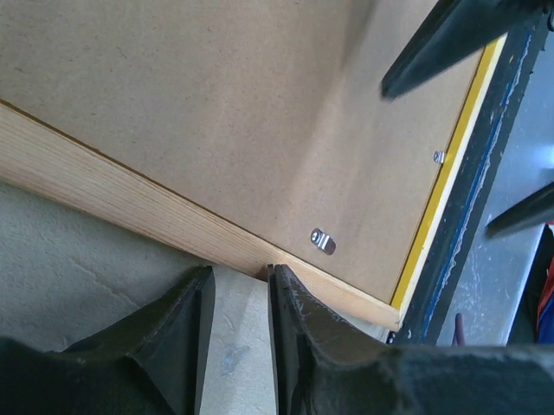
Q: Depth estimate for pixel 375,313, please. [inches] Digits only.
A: 9.4
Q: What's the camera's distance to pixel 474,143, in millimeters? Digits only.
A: 359
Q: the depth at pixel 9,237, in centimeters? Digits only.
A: 9.7
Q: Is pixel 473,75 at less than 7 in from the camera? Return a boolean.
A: false
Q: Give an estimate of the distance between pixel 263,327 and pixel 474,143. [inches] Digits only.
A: 11.3
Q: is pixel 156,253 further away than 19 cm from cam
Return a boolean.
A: false
